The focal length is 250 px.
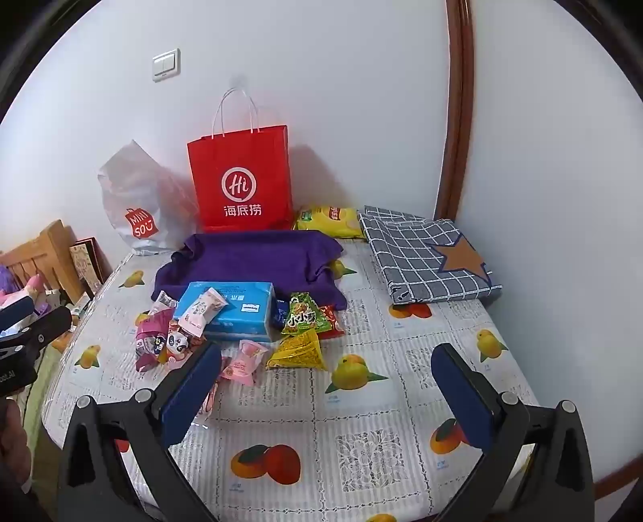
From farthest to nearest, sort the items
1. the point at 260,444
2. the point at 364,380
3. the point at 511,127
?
the point at 511,127 > the point at 364,380 > the point at 260,444

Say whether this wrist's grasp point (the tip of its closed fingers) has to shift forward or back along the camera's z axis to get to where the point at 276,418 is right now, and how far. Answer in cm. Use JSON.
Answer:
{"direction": "forward", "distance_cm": 14.1}

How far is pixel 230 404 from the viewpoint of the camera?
28.0 centimetres

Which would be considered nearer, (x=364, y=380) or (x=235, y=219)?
(x=364, y=380)

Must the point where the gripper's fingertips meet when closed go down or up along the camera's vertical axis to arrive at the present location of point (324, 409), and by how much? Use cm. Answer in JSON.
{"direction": "down", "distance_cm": 13.8}

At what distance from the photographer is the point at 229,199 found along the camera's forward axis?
535mm

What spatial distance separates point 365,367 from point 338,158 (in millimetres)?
531

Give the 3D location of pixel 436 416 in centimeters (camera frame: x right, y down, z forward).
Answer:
(14.6, 19.1, 26.7)

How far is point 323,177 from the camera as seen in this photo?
2.134ft

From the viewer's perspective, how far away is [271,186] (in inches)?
20.43

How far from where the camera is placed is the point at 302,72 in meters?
0.47

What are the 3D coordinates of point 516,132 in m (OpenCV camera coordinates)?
(0.410, -0.304, 0.350)

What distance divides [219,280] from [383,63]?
676mm

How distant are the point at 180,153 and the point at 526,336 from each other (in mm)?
968

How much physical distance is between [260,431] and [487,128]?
0.77 m

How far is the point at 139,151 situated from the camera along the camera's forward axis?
414mm

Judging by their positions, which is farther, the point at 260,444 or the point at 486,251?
the point at 486,251

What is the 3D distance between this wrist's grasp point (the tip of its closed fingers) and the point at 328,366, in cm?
23.4

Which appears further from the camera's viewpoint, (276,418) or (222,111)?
(222,111)

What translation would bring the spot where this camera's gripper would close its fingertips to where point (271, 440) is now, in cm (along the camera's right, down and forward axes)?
(-6.8, 16.8, 11.8)

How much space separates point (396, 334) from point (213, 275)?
38.5 centimetres

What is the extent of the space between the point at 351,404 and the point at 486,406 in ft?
0.87

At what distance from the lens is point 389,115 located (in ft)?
1.82

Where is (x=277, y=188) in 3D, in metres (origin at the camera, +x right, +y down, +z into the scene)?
(-0.109, -0.189, 0.523)

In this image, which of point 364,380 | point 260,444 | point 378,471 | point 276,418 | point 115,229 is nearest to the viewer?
point 378,471

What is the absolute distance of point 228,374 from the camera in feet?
1.01

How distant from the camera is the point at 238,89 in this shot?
0.47 m
